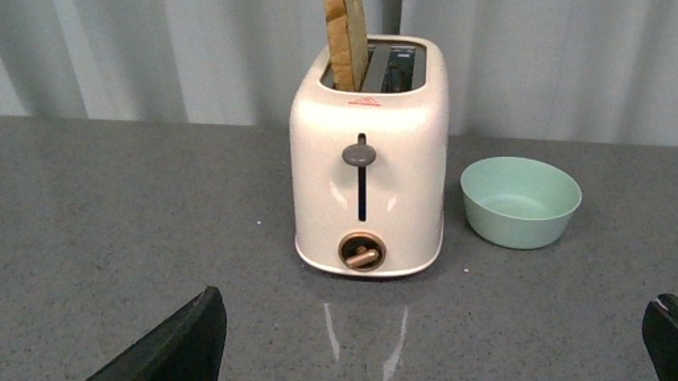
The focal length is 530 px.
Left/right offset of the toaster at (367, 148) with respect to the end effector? For the toaster at (367, 148): 2 centimeters left.
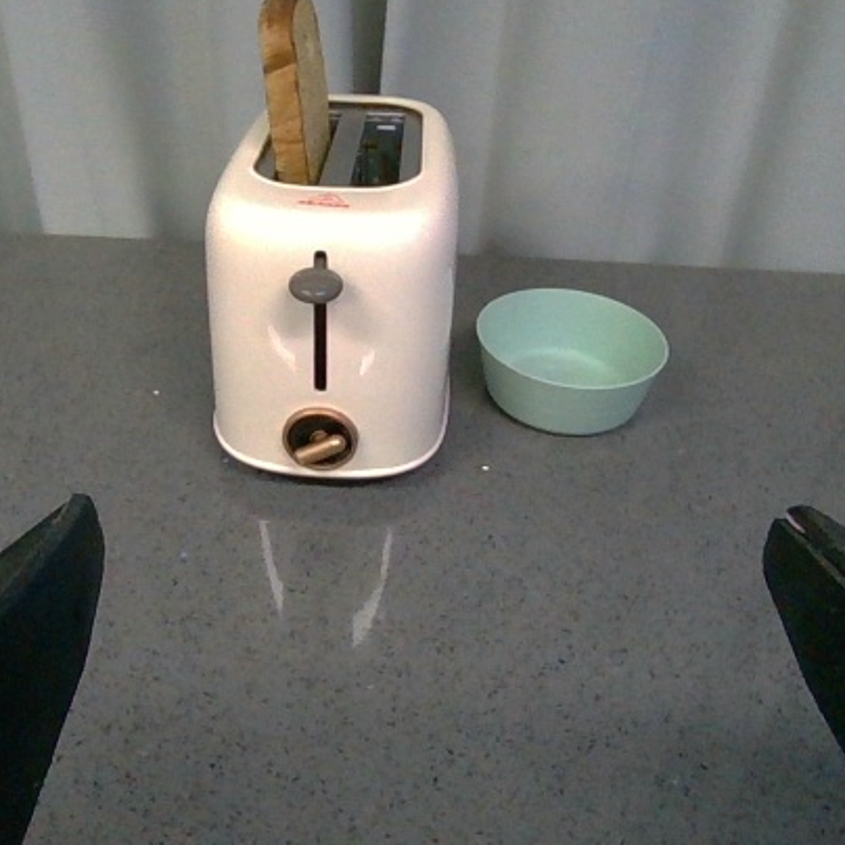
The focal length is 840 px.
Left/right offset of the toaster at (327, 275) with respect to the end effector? For the toaster at (327, 275): 2 centimeters left.
